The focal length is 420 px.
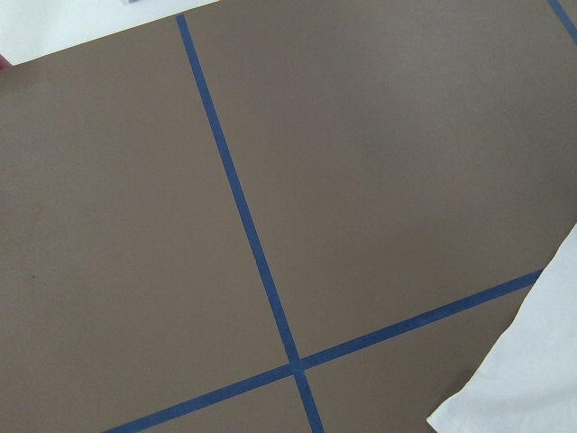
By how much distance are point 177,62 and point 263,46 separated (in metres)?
0.096

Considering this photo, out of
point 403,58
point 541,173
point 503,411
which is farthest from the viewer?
point 403,58

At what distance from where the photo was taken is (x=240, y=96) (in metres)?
0.443

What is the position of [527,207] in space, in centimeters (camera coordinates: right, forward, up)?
(23.0, 40.4, 1.2)

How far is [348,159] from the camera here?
422 millimetres

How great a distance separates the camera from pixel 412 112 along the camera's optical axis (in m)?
0.434

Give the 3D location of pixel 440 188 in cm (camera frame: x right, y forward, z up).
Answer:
(14.8, 41.1, 3.0)

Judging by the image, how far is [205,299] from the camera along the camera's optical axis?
1.275ft

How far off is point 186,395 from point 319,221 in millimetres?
197

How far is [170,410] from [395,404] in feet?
0.638

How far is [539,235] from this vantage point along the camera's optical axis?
0.396m

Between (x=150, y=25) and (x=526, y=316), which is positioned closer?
(x=526, y=316)

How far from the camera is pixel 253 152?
16.79 inches

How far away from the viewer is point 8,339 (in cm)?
38.3

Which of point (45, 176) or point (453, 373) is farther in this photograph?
point (45, 176)

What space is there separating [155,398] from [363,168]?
0.287m

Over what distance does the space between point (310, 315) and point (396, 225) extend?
119 mm

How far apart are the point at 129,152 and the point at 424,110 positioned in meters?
0.306

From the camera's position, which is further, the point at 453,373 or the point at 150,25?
the point at 150,25

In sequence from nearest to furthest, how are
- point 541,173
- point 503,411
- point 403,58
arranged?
point 503,411 → point 541,173 → point 403,58

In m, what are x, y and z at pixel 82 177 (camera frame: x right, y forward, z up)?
(-0.209, 0.424, 0.042)

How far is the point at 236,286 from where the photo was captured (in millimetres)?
391

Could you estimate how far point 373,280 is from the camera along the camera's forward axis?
1.278ft
